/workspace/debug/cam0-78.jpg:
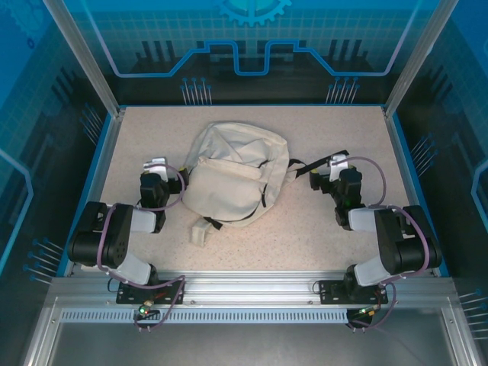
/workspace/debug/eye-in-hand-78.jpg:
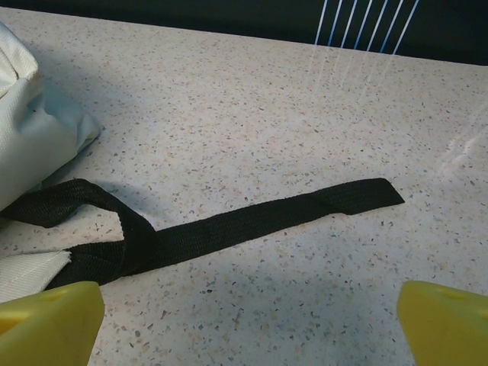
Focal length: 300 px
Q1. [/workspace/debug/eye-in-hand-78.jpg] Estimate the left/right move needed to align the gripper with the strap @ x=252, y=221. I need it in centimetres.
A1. 0.3 to the right

